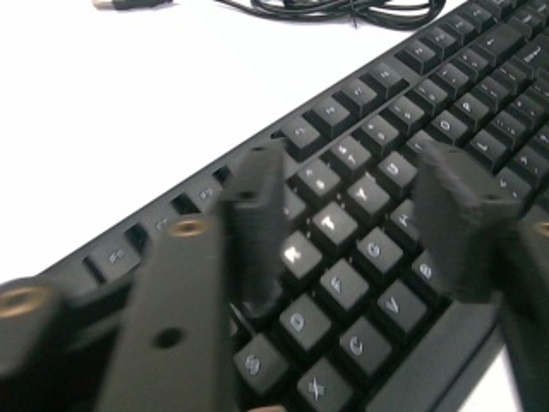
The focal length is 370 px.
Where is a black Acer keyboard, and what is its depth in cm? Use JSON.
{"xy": [522, 81], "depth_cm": 19.2}
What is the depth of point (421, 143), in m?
0.165
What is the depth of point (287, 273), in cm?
13.1
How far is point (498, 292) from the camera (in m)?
0.081
